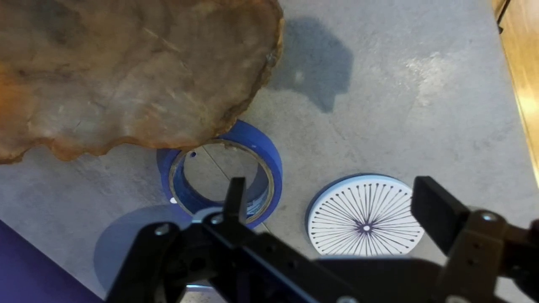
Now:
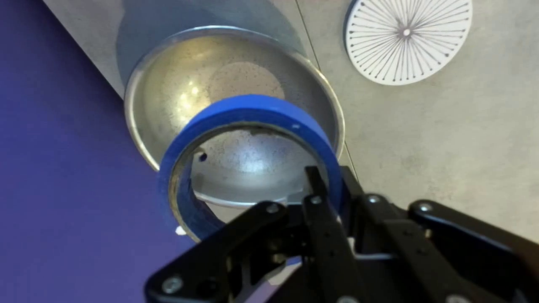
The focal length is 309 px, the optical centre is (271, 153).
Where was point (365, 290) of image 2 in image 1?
on the gripper
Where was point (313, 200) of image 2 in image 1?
on the gripper
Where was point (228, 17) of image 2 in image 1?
hidden
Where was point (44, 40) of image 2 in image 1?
[26, 265]
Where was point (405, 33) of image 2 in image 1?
[365, 228]
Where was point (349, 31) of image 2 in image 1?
[311, 232]
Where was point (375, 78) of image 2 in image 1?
hidden
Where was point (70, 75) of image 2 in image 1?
[53, 289]
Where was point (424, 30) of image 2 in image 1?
[383, 225]
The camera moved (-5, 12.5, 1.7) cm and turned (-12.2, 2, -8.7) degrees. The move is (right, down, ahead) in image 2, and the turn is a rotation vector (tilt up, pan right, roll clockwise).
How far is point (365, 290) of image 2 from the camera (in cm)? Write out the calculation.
Match in image 1: it moves with the camera, so can't triangulate
Depth ≈ 7.3 cm
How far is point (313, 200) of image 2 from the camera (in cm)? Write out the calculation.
Match in image 1: it moves with the camera, so can't triangulate
Depth ≈ 12.7 cm
